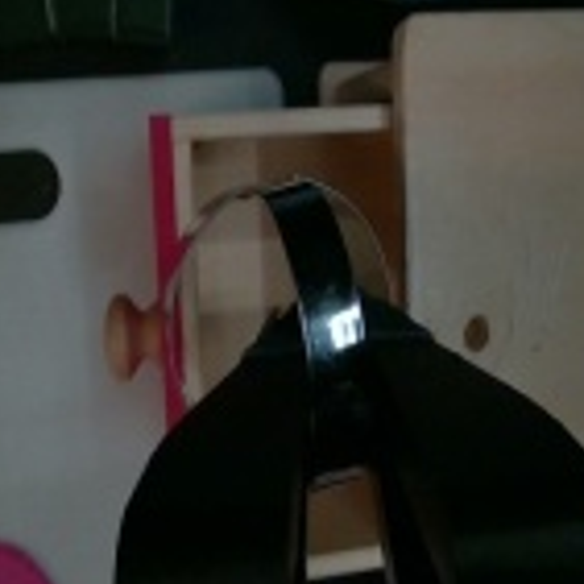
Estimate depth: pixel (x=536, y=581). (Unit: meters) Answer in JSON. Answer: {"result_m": 0.072}
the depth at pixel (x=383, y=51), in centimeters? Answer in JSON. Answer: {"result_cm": 33.3}
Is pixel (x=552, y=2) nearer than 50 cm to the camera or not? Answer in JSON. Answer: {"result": true}
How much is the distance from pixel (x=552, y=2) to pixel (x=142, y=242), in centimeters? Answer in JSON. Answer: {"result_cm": 24.3}
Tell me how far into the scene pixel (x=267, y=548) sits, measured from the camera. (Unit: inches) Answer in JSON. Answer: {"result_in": 2.8}
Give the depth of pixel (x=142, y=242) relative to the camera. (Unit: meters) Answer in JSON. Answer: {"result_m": 0.318}
